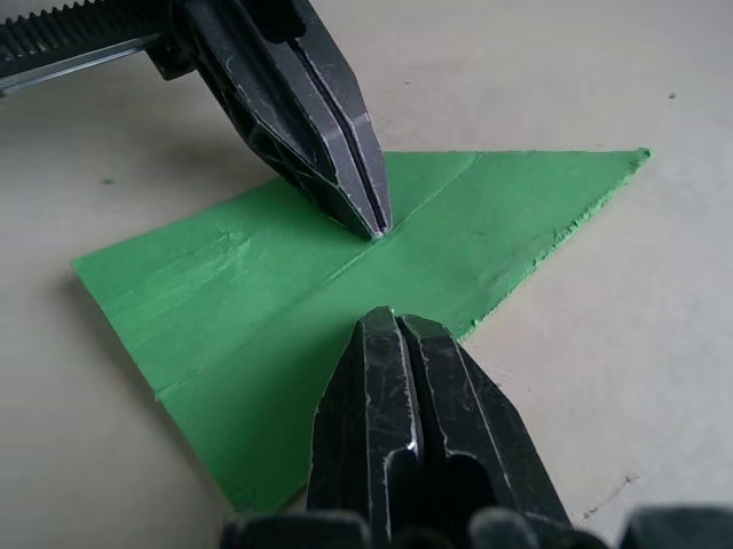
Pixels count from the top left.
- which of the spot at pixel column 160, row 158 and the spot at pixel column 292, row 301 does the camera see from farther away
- the spot at pixel column 160, row 158
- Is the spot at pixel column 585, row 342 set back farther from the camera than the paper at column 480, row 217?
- no
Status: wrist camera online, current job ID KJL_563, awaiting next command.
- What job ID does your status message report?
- The current job ID is KJL_563.
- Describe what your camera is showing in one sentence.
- Two scuffed black gripper fingers are positioned over a flat, creased green piece that looks like paper or card, lying on a pale surface.
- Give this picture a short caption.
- Gripper above a creased green sheet
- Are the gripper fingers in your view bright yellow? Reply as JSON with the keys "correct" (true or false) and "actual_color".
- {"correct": false, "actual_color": "black"}
